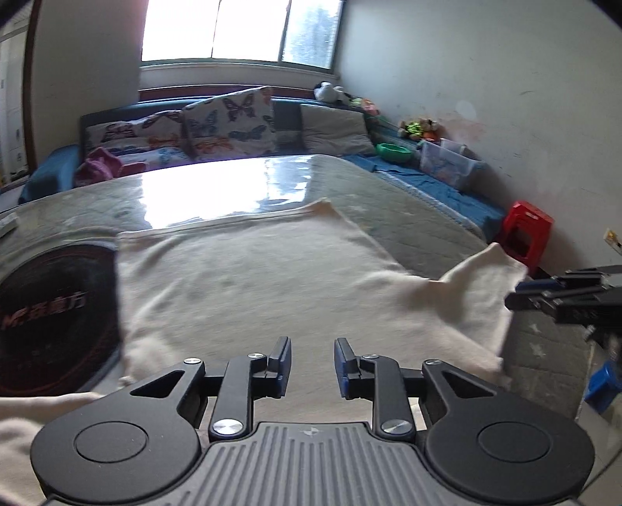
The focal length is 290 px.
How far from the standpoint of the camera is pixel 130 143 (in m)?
1.255

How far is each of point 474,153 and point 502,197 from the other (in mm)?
391

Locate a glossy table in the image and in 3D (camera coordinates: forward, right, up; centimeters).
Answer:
(217, 187), at (42.9, -15.2, 14.0)

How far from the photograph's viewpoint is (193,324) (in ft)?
0.674

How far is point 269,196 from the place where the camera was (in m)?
0.422

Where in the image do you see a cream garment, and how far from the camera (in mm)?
(253,280), 256 mm

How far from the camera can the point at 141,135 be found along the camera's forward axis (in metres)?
1.288

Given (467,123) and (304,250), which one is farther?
(467,123)

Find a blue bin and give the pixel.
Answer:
(604, 385)

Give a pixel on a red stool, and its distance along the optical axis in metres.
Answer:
[525, 229], 1.349 metres

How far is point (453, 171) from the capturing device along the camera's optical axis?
171.6 cm

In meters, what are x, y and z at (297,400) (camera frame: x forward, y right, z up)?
(0.170, -0.010, -0.079)

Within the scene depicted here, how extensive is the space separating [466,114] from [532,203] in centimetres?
81.6

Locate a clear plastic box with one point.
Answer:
(446, 164)

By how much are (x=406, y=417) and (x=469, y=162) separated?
2002 mm

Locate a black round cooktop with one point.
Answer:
(54,311)

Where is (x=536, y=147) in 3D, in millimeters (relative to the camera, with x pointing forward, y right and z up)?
(1340, 1477, 844)

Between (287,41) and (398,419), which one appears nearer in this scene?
(398,419)

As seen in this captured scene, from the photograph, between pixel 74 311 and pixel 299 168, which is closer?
pixel 74 311

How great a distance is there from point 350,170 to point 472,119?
1779 mm

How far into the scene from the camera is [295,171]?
53.4 cm

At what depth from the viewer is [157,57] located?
1668 mm

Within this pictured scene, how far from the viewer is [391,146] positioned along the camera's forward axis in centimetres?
204.6
